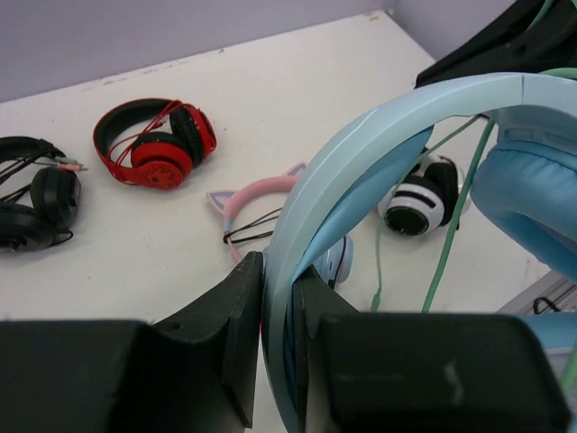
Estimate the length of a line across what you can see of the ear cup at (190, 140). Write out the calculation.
Real span ≈ 8.2 cm
Opposite edges: (174, 111), (202, 159)
Span in pixels = √((202 − 174)² + (159 − 111)²) = 56 px
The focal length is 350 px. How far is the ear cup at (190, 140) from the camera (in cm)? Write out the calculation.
Distance = focal length × real span / span in pixels = 350 × 8.2 / 56 = 51.2 cm
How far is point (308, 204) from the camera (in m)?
0.105
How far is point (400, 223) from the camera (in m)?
0.529
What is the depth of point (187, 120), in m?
0.518
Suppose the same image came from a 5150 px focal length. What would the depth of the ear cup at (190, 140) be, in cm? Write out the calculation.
Distance = focal length × real span / span in pixels = 5150 × 8.2 / 56 = 754.1 cm
